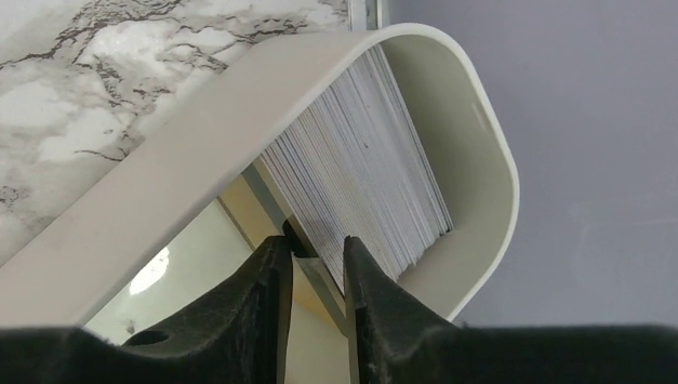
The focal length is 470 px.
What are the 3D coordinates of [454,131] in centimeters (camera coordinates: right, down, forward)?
(4.1, -2.1, 16.5)

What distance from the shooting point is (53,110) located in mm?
155

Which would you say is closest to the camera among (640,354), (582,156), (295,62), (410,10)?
(640,354)

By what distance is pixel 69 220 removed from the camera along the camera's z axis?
155 mm

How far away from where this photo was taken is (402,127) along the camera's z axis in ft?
0.532

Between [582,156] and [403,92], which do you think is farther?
[582,156]

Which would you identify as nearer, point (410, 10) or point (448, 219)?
point (448, 219)

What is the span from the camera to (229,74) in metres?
0.173

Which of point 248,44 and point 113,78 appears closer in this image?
point 113,78

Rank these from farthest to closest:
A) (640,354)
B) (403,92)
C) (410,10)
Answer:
1. (410,10)
2. (403,92)
3. (640,354)

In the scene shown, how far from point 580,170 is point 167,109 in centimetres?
16.7

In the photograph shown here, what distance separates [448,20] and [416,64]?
0.080m

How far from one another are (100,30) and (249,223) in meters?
0.086

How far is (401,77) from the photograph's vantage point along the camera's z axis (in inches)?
6.37

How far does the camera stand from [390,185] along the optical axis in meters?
0.167

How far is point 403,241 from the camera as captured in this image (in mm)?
178

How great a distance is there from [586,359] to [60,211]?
17.6 centimetres

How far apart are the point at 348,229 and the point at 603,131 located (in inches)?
4.23

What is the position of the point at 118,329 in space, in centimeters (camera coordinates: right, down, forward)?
(-8.7, 5.4, 18.3)

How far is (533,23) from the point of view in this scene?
189 millimetres

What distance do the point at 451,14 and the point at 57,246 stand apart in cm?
18.6

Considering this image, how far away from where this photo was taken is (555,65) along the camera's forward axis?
188 millimetres

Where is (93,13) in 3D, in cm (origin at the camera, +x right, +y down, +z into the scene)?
(-8.2, -6.0, 15.4)
